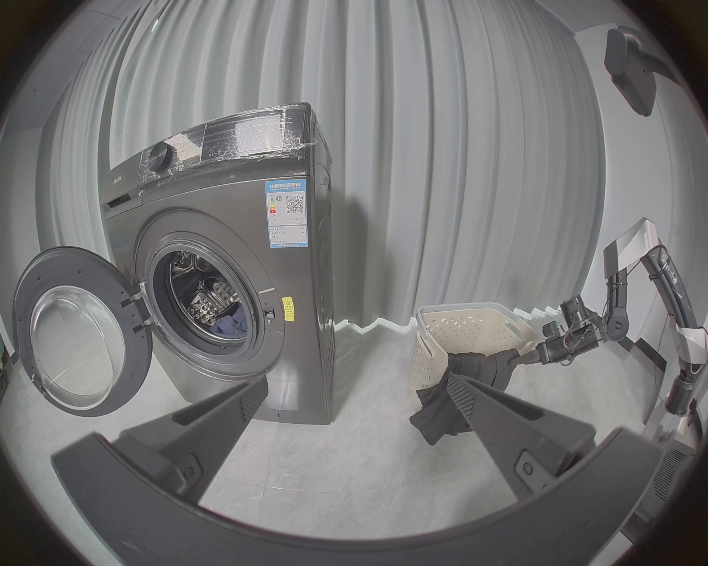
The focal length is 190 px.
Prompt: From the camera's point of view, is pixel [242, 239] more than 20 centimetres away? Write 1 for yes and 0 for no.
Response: 1

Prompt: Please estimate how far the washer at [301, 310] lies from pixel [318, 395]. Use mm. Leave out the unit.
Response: 276

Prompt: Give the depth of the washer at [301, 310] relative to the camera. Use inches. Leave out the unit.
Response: 14.3

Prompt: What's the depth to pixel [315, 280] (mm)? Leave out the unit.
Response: 350

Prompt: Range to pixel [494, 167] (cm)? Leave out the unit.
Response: 73.8

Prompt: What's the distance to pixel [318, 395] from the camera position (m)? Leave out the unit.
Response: 0.474

